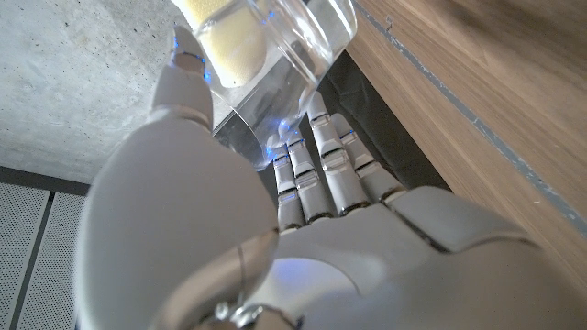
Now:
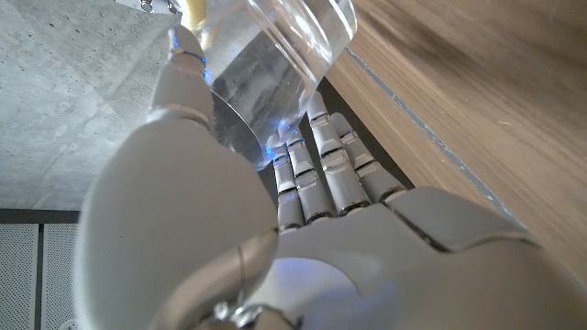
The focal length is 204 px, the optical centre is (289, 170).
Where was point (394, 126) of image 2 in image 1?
[465, 154]
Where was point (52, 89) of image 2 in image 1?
[127, 84]
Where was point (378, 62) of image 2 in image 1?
[462, 81]
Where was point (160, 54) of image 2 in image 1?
hidden
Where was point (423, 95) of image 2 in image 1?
[526, 123]
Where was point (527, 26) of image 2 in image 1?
out of view
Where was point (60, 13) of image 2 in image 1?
[143, 20]
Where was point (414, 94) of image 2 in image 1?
[510, 121]
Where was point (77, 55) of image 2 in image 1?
[150, 57]
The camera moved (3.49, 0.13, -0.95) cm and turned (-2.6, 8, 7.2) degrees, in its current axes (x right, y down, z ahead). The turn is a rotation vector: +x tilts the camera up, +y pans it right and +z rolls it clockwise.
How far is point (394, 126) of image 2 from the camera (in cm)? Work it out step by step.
Same point in image 1: (465, 154)
Lens distortion: small
With the camera's turn undone = (465, 154) rotated by (2.6, -8, -7.2) degrees = (418, 128)
Shift in x = 418 - 394 = 24 px
Pixels from centre = 418 - 289 = 129 px
Depth = (focal length × move right - pixels from centre × move ahead) / shift = (204 × 3.49 - 129 × (-0.95)) / 24 = (711.96 - (-122.55)) / 24 = 834.51 / 24 = 34.8 cm
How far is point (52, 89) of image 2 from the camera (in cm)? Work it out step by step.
Same point in image 1: (127, 84)
Lens distortion: small, but non-square pixels can throw off triangulation
Depth by eye ≈ 76.2 cm
